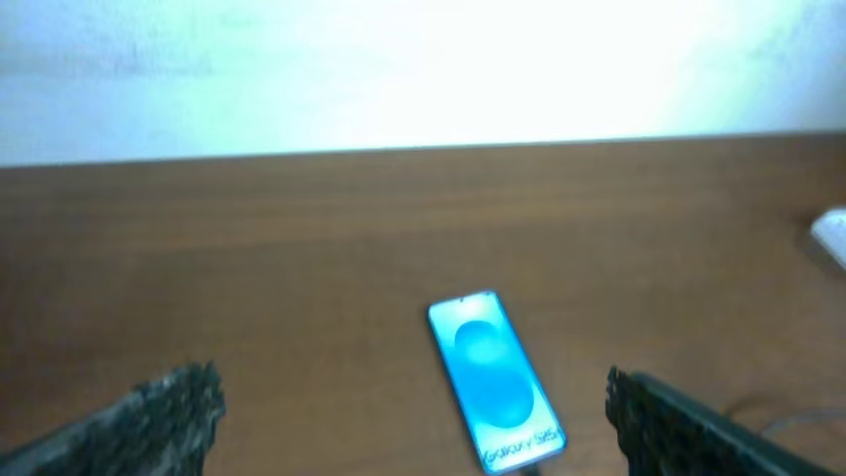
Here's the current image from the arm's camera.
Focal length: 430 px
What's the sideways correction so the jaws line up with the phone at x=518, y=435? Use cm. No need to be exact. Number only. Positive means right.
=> +8
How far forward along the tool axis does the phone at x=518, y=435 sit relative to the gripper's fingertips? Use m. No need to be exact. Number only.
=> 0.18
